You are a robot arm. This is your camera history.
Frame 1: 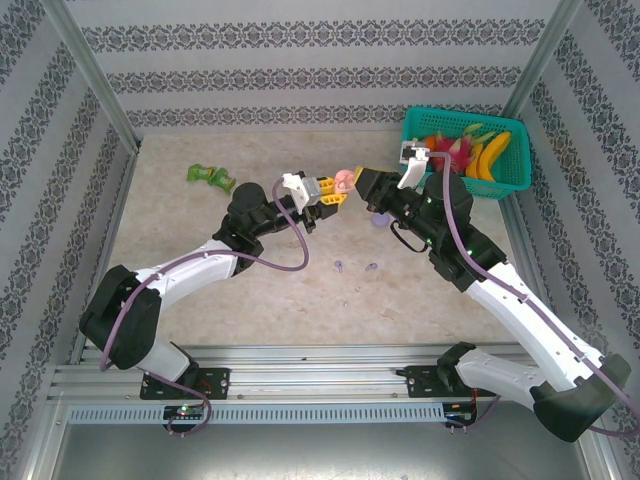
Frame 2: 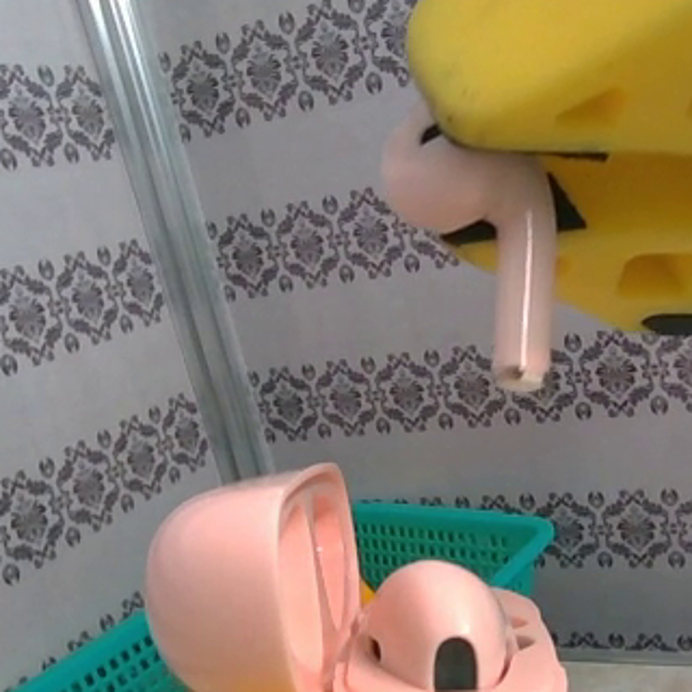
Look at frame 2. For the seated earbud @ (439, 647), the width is 0.5 inches.
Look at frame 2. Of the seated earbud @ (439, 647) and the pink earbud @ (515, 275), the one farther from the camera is the pink earbud.
